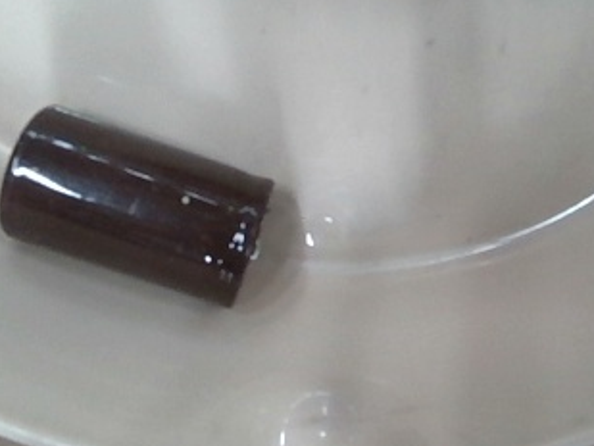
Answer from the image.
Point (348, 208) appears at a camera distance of 175 millimeters.
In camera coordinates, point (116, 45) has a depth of 167 millimeters.
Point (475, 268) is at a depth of 169 millimeters.
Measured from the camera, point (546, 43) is 158 millimeters away.
